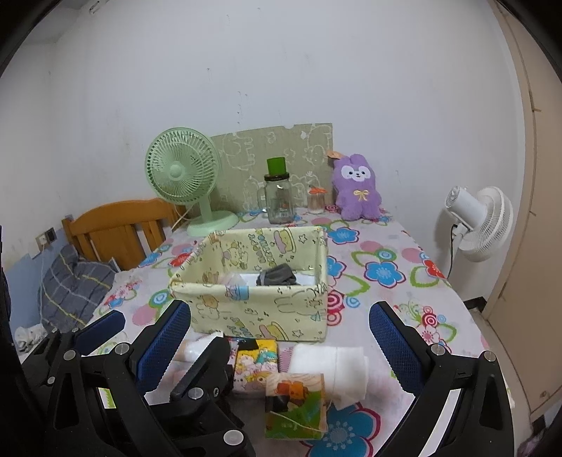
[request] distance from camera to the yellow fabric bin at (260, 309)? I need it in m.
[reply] 0.237
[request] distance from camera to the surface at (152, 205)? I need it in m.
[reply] 0.735
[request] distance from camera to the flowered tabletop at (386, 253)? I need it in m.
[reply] 0.418
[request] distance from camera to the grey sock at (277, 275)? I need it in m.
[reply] 0.329
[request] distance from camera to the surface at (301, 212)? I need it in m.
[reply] 0.684
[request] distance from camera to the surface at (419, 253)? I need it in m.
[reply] 0.399
